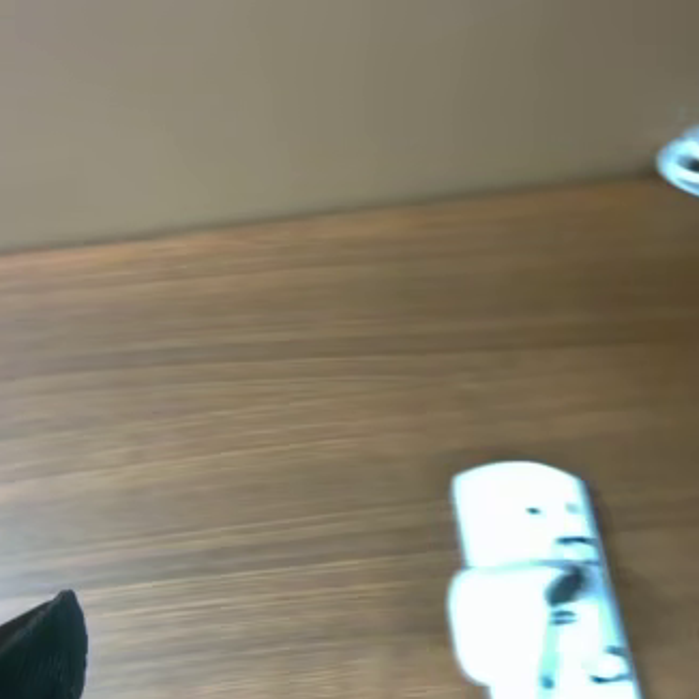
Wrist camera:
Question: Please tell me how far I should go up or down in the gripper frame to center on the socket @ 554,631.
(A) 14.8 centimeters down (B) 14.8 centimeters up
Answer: A

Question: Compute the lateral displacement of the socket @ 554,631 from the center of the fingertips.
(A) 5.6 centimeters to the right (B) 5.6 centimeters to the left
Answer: A

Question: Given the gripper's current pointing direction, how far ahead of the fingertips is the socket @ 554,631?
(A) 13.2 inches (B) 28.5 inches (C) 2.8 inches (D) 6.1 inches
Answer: D

